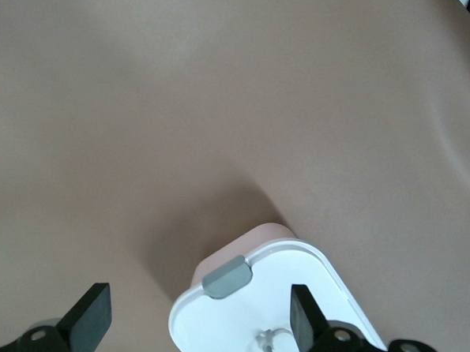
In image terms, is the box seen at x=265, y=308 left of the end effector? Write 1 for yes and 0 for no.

0

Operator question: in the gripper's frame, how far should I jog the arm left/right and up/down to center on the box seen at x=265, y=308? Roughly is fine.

0.07m to the right, then 0.12m down

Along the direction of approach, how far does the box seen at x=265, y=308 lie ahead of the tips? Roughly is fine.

0.23m

